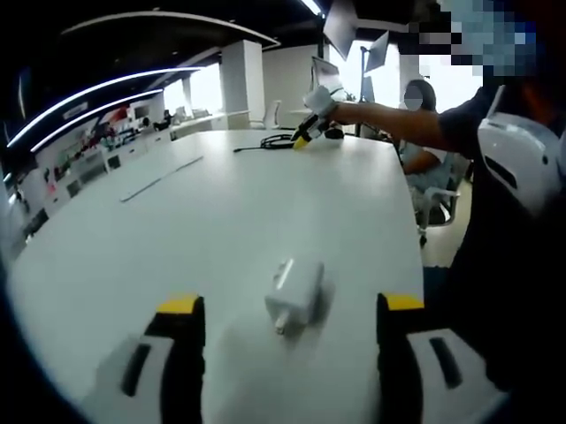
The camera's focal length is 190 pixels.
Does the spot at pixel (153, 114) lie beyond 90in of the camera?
Yes
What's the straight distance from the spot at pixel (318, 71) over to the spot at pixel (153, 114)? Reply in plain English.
The distance separating the spot at pixel (318, 71) and the spot at pixel (153, 114) is roughly 299.4in.
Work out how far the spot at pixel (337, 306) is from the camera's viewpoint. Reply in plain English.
The range from the camera to the spot at pixel (337, 306) is 5.7in.
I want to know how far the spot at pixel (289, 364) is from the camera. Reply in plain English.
In camera coordinates, the spot at pixel (289, 364) has a depth of 4.1in.
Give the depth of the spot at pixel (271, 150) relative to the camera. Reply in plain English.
The spot at pixel (271, 150) appears at a camera distance of 21.1in.
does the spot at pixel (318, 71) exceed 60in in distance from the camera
No
